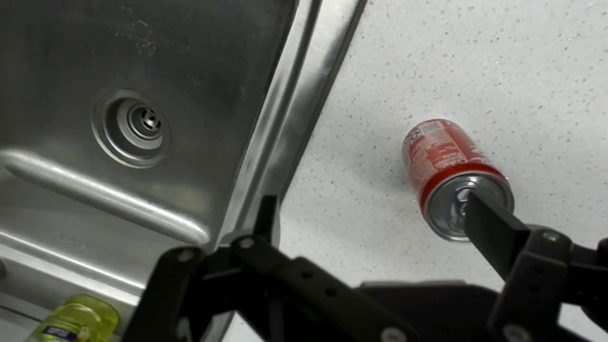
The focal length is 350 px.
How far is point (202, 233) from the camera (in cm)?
50.1
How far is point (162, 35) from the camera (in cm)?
42.0
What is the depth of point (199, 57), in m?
0.43
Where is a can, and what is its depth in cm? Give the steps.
Position in the image: (450, 169)
Edges: (418, 200), (484, 154)
Span in pixels = √((484 − 418)² + (200 − 154)²) = 80 px
Physical span ≈ 5.5 cm
Distance from the camera = focal length × physical span / span in pixels = 350 × 5.5 / 80 = 24.1 cm
